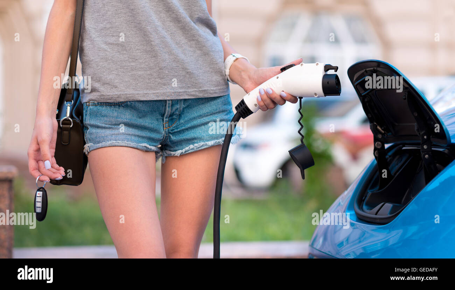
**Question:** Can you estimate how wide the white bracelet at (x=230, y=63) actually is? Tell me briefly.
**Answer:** A gripper closing on the white bracelet at (x=230, y=63) needs an opening of about 0.2 ft.

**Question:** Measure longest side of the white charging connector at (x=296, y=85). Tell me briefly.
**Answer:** In real life, the white charging connector at (x=296, y=85) is about 0.7 ft long.

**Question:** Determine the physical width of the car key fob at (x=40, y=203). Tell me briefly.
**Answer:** Width-wise, the car key fob at (x=40, y=203) comes in at 0.1 ft.

